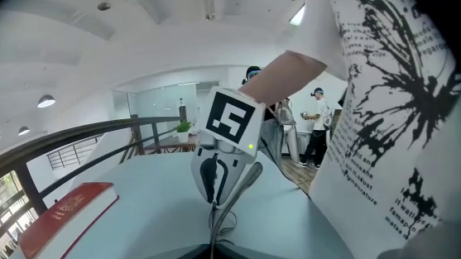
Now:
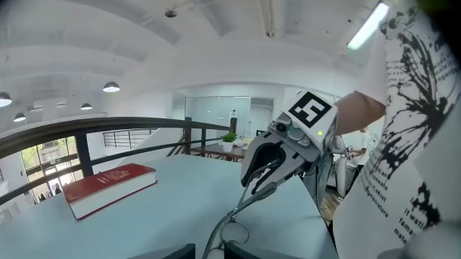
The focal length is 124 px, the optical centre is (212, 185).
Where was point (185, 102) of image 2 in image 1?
[128, 99]
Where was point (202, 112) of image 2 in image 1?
[147, 106]
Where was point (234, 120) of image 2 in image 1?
[183, 108]
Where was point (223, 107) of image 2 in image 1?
[169, 98]
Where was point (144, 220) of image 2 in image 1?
[121, 250]
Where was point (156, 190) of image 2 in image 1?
[121, 207]
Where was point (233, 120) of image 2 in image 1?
[182, 109]
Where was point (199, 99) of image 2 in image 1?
[141, 94]
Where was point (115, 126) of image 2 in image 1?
[58, 143]
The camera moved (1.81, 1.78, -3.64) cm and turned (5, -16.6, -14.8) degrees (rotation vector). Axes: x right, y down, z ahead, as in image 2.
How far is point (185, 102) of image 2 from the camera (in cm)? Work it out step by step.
In image 1: (128, 99)
Lens distortion: too large to triangulate
Depth ~ 490.4 cm
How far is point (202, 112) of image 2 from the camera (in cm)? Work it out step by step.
In image 1: (147, 106)
Lens distortion: too large to triangulate
Depth ~ 510.7 cm
